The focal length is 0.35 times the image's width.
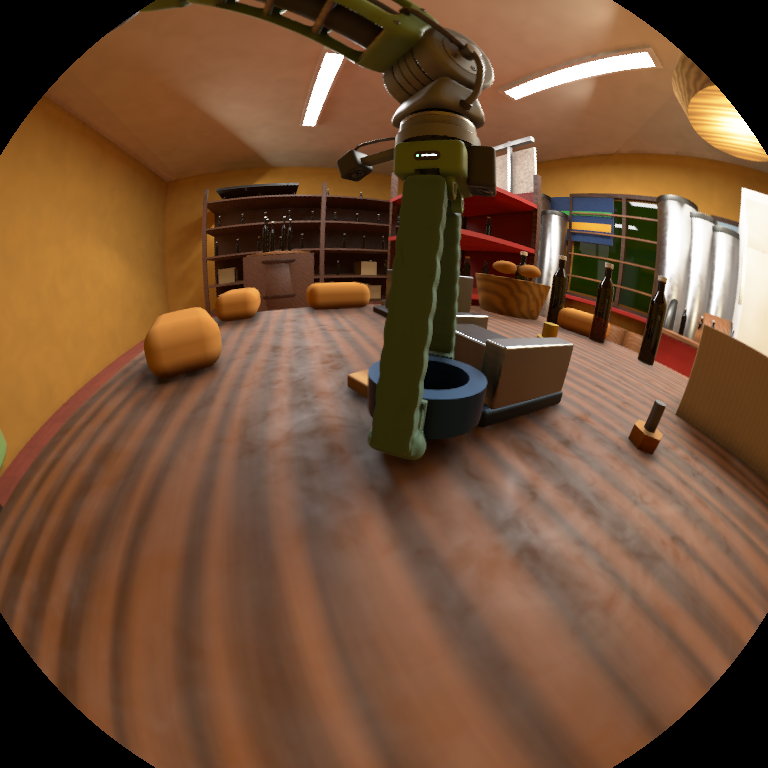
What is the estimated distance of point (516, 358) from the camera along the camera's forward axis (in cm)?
24.3

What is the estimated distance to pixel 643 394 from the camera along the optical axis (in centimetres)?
36.7

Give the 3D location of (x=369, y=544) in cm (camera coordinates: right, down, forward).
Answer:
(-0.9, 9.9, 14.6)

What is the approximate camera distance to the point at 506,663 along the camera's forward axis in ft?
0.231

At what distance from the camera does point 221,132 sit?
237.3 cm

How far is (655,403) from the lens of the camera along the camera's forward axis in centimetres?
20.6

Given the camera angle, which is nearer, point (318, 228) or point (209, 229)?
point (209, 229)

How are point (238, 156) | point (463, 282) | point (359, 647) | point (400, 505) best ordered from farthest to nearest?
1. point (238, 156)
2. point (463, 282)
3. point (400, 505)
4. point (359, 647)

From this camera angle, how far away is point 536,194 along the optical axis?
1.580 meters

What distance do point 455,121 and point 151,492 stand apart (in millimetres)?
371

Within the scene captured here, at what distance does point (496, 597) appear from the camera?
109mm

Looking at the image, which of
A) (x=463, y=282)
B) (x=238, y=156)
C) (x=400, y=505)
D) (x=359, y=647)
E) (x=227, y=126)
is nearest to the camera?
(x=359, y=647)

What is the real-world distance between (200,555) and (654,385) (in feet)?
2.744

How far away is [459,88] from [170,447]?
0.405m

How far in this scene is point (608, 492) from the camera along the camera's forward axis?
0.170 metres

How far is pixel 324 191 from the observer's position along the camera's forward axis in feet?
13.575

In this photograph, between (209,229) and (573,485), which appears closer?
(573,485)

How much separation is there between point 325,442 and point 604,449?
0.304m

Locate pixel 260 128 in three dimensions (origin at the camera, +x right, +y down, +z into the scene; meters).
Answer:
(-1.987, -4.110, 2.595)

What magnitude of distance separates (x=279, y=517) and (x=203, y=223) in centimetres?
556.3

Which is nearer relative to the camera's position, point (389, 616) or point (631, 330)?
point (389, 616)

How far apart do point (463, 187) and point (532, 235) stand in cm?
225.4

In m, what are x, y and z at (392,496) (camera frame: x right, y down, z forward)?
(0.006, 0.082, 0.185)
